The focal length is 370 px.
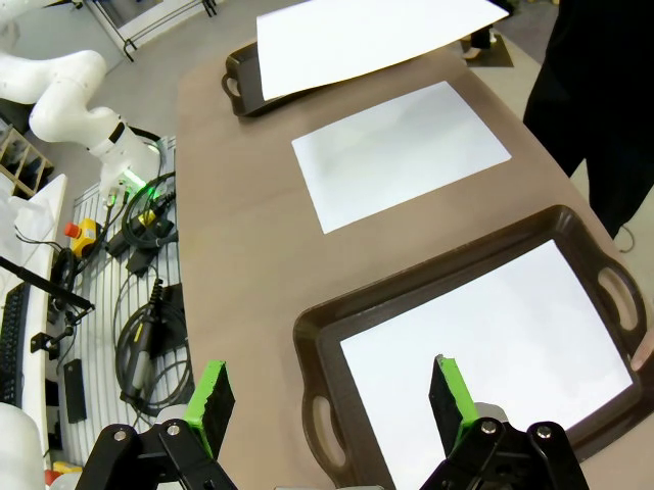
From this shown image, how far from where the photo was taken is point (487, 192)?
0.483 m

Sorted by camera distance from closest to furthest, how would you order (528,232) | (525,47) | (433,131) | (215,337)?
(528,232)
(215,337)
(433,131)
(525,47)

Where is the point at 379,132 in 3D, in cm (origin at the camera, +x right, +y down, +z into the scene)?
(8.4, -20.8, 58.1)

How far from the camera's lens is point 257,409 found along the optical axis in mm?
435

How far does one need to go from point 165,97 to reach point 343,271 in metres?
2.871

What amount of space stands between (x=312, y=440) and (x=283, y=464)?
0.205ft

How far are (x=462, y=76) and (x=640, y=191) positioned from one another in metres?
0.453

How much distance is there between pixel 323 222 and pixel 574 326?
36.9 centimetres

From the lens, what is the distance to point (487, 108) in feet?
1.799

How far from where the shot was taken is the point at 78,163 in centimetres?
272.5

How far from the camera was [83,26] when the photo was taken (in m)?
2.961

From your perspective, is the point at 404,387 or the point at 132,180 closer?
the point at 404,387

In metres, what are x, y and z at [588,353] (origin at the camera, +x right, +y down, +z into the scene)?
(0.306, 0.112, 0.349)

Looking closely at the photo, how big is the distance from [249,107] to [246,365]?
0.510m

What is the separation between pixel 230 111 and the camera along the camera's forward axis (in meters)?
0.725

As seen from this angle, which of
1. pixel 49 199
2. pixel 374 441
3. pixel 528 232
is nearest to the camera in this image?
pixel 374 441

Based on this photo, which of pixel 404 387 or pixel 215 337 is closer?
pixel 404 387

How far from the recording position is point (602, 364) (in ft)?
1.105

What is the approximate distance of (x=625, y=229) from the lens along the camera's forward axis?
1.196 metres

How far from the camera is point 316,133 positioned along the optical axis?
0.619 metres

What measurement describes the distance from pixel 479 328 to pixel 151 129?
2.763 m

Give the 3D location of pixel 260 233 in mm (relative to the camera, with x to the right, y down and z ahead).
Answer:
(-104, -38, 555)

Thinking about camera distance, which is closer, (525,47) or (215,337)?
(215,337)
